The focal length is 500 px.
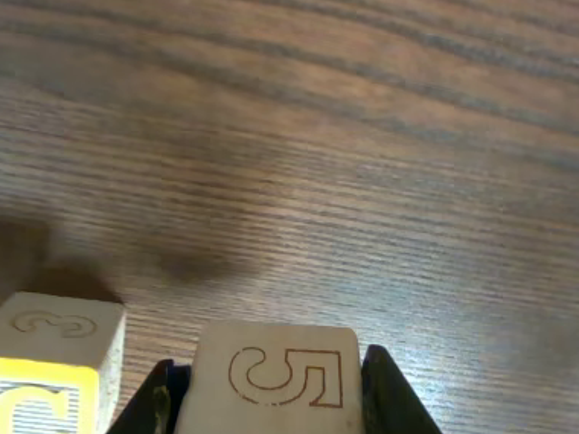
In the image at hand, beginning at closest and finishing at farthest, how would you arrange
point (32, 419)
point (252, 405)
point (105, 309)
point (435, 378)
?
point (252, 405) < point (32, 419) < point (105, 309) < point (435, 378)

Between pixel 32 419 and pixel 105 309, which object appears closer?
pixel 32 419

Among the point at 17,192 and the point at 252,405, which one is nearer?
the point at 252,405

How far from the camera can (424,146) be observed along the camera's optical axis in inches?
4.98

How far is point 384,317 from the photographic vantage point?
0.454 feet

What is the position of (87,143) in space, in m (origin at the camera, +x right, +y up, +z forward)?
(-0.049, 0.018, 0.116)

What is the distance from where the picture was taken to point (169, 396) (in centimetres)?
8.0

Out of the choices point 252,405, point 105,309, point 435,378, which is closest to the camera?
point 252,405

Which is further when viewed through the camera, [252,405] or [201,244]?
[201,244]

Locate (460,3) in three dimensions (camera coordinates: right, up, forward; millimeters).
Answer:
(40, 50, 118)

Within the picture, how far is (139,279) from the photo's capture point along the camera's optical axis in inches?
5.01

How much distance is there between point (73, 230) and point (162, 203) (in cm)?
2.4

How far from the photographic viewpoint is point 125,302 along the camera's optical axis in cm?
12.9

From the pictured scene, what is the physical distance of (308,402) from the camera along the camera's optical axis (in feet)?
0.264

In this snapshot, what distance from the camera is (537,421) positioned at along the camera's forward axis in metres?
0.154

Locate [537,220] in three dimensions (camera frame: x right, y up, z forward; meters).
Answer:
(0.066, -0.001, 0.135)

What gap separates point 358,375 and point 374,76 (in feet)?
0.230

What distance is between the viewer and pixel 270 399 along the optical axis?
0.265 feet

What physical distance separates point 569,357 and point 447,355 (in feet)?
0.121

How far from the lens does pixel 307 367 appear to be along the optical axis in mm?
87

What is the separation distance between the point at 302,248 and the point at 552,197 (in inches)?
2.65

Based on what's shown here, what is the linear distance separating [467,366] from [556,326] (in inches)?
1.09

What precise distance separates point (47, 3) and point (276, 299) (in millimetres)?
90
